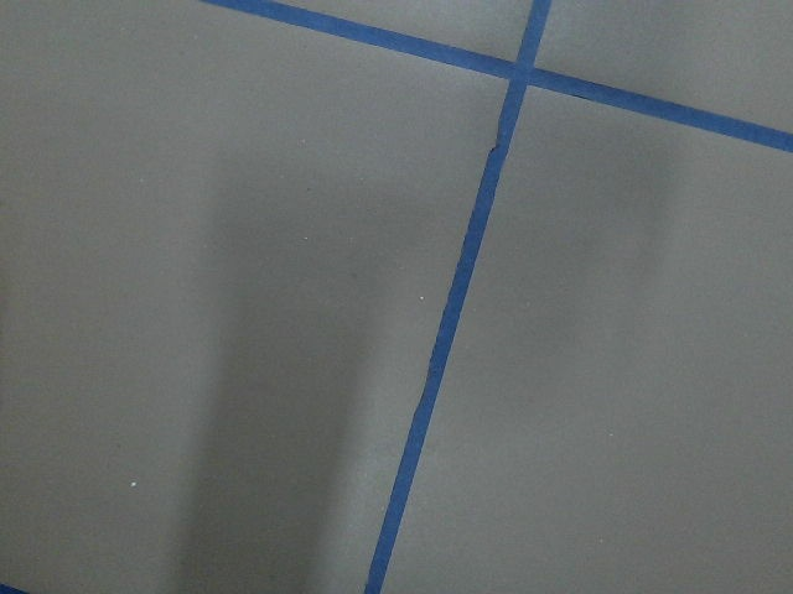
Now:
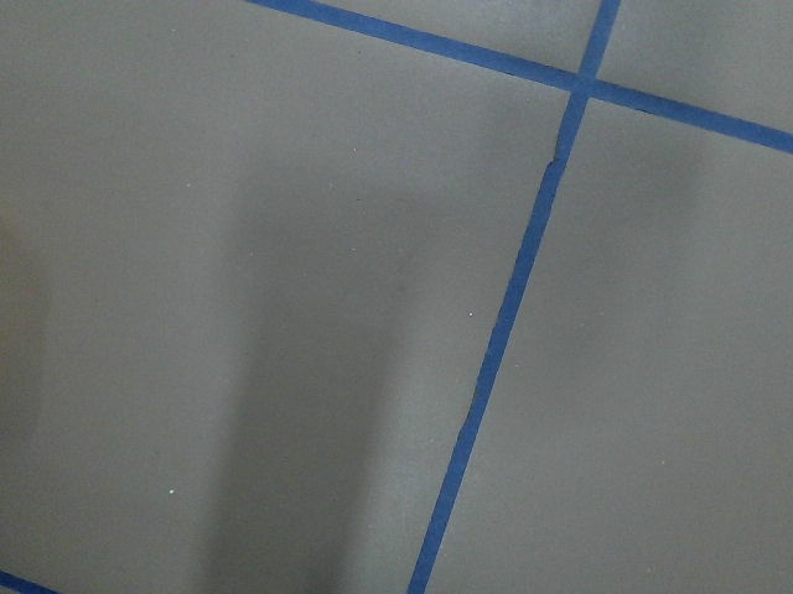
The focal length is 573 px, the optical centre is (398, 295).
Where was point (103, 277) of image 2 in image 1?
[61, 273]
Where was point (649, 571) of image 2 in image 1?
[602, 542]
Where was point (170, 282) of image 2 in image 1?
[127, 276]
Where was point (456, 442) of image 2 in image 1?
[411, 423]
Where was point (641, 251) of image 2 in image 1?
[582, 232]
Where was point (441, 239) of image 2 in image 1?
[390, 225]
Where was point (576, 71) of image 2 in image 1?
[514, 60]
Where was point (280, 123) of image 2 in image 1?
[231, 117]
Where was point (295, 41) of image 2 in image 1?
[243, 37]
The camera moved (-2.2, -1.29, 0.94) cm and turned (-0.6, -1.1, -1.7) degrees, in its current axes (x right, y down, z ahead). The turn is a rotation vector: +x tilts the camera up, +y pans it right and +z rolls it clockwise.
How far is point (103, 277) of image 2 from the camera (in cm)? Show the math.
Match in image 1: (61, 273)
Lens distortion: small
Corrected for the turn = (61, 273) rotated by (0.6, 1.1, 1.7) degrees = (76, 258)
Disparity in x = 76 − 103 = -27 px
Pixels from centre = 76 − 398 = -322 px
Depth = (focal length × move right − pixels from centre × move ahead) ÷ disparity = (573 × (-2.2) − (-322) × 0.94) ÷ (-27) = (-1260.6 − (-302.68)) ÷ (-27) = -957.92 ÷ (-27) = 35.5 cm
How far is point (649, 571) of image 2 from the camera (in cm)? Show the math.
Match in image 1: (602, 542)
Lens distortion: small
Corrected for the turn = (602, 542) rotated by (0.6, 1.1, 1.7) degrees = (606, 543)
Disparity in x = 606 − 649 = -43 px
Pixels from centre = 606 − 398 = 208 px
Depth = (focal length × move right − pixels from centre × move ahead) ÷ disparity = (573 × (-2.2) − 208 × 0.94) ÷ (-43) = (-1260.6 − 195.52) ÷ (-43) = -1456.12 ÷ (-43) = 33.9 cm
